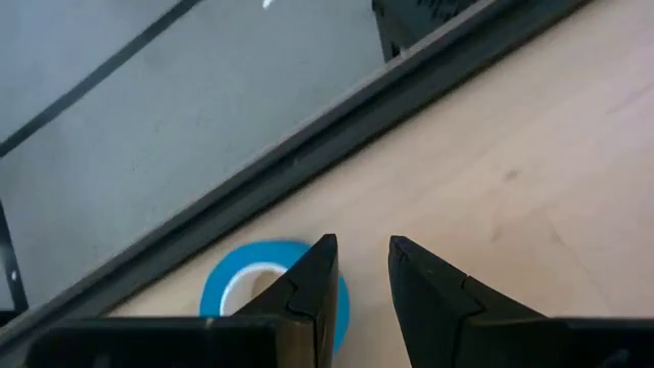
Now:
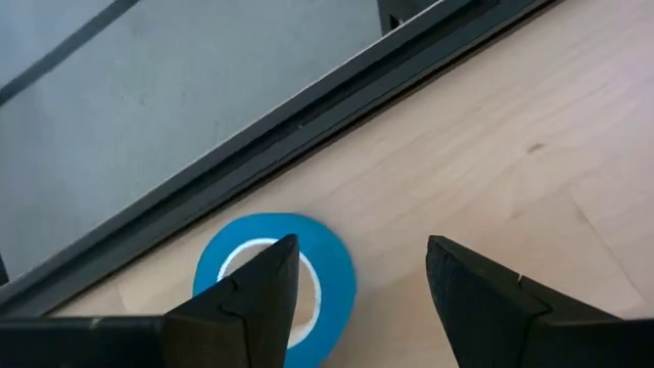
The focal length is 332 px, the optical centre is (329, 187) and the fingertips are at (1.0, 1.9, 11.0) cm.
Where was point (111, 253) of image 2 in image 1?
[127, 278]
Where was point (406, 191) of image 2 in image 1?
[396, 215]
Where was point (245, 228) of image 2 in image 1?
[247, 253]
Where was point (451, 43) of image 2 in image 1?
[439, 79]
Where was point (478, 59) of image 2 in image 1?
[464, 92]
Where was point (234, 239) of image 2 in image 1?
[237, 264]
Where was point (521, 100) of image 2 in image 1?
[499, 131]
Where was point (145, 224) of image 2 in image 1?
[157, 251]
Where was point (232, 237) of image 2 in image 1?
[235, 263]
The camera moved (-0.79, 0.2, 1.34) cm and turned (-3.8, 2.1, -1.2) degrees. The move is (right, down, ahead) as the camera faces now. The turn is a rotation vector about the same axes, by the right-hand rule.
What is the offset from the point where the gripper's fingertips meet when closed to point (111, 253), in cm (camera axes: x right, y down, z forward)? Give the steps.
Match in image 1: (127, 278)
Lens distortion: small
With the camera's turn undone = (127, 278) rotated by (3.8, -2.1, 1.2) degrees = (112, 252)
Disparity in x = 112 - 111 = 1 px, too small to triangulate
Depth by eye ≈ 14.4 cm
Right of the camera = (x - centre x) × depth / focal length = (111 - 329) × 14.4 / 332 = -9.5 cm
Down from the camera = (y - centre y) × depth / focal length = (253 - 187) × 14.4 / 332 = 2.9 cm
From the fingertips = (right, down, depth) - fingertips = (-9.5, 2.9, 14.4) - (1.0, 1.9, 11.0) = (-10.5, 1.0, 3.4) cm
Between the fingers? no
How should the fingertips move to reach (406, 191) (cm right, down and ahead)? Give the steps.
Match in image 1: (396, 215)
Lens distortion: small
With the camera's turn undone = (396, 215) rotated by (3.8, -2.1, 1.2) degrees = (383, 194)
Disparity in x = 383 - 406 = -23 px
Pixels from centre = 383 - 329 = 54 px
Depth = (focal length × move right - pixels from centre × move ahead) / disparity = (332 × (-0.79) - 54 × 1.34) / (-23) = (-262.28 - 72.36) / (-23) = -334.64 / (-23) = 14.5 cm
Right of the camera = (x - centre x) × depth / focal length = (406 - 329) × 14.5 / 332 = 3.4 cm
Down from the camera = (y - centre y) × depth / focal length = (191 - 187) × 14.5 / 332 = 0.2 cm
From the fingertips = (right, down, depth) - fingertips = (3.4, 0.2, 14.5) - (1.0, 1.9, 11.0) = (2.4, -1.7, 3.5) cm
Between the fingers? no
